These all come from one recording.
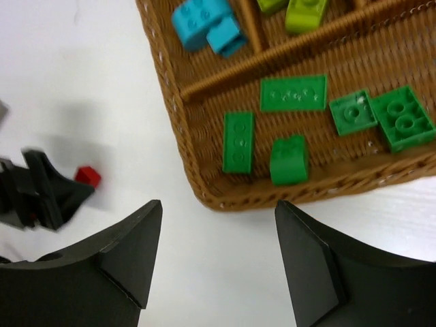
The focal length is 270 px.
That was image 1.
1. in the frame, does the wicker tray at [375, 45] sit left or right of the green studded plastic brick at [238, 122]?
right
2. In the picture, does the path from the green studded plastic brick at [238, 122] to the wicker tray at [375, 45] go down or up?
up
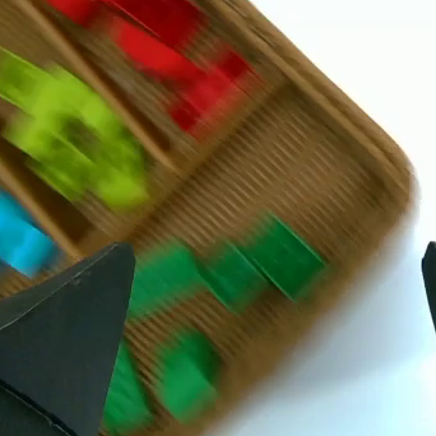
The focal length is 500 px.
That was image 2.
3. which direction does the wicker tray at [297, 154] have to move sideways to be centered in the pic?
left
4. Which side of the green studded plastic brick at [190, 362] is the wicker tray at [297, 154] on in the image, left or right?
right
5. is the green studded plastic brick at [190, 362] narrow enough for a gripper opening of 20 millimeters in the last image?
no
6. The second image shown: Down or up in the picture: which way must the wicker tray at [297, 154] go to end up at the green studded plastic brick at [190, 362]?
down
